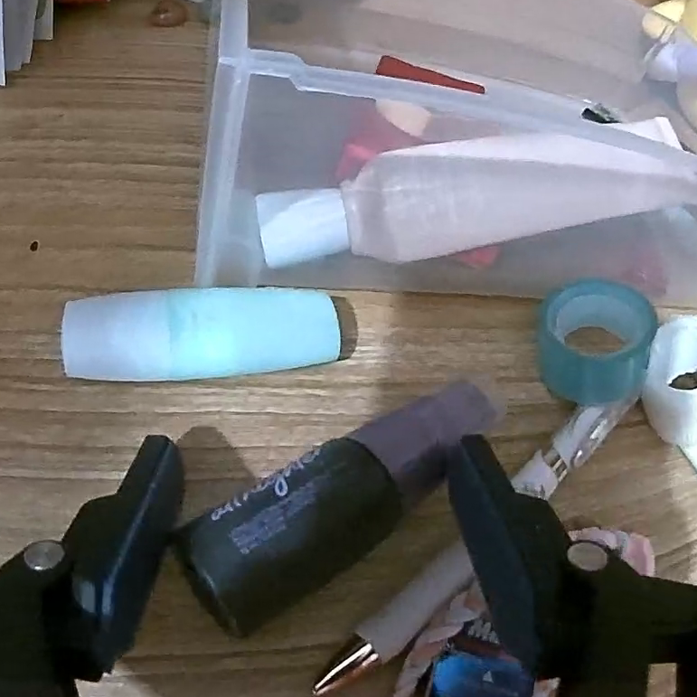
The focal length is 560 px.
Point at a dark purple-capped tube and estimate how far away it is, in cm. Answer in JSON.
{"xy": [318, 519], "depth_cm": 10.2}
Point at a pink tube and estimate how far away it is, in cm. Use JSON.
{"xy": [508, 202], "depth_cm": 14.0}
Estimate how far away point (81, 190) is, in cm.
17.0
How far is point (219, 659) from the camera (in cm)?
10.3
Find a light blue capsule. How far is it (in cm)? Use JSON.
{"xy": [205, 334], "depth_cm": 13.5}
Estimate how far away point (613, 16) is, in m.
0.24
